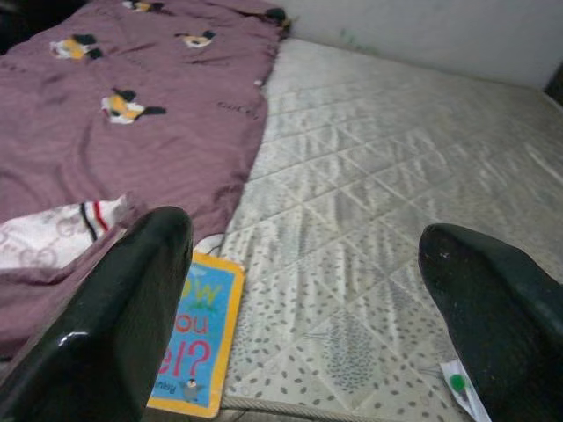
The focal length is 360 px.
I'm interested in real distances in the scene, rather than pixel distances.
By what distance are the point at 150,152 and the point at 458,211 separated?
62.0 centimetres

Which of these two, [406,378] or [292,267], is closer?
[406,378]

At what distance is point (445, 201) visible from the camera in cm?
75.1

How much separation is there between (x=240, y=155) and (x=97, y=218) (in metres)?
0.307

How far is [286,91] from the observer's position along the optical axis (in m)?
1.014

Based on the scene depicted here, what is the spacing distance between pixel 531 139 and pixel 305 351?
3.504 ft

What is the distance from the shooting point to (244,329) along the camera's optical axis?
458mm

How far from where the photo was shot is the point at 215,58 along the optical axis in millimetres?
1026

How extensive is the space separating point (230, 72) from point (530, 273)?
1.006m

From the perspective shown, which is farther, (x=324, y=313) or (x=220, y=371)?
(x=324, y=313)

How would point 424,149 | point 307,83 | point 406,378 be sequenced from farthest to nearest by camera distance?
point 307,83 > point 424,149 > point 406,378

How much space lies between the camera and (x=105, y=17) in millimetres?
1092

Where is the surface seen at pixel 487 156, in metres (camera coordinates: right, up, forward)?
(0.542, 0.146, 0.952)

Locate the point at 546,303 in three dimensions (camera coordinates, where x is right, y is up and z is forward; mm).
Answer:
(45, -16, 61)

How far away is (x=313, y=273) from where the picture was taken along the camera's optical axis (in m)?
0.541

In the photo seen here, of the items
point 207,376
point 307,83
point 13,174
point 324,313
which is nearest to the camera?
point 207,376

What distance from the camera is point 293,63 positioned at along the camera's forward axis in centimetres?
119.4

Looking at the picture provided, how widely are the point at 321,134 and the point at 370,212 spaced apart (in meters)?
0.281

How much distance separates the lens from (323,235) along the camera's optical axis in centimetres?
60.7

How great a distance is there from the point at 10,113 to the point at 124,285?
80.6cm

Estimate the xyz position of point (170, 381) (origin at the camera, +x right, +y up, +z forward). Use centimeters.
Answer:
(-12.1, -17.9, 37.6)

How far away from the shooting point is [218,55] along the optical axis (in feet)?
3.404

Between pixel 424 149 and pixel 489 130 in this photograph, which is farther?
pixel 489 130
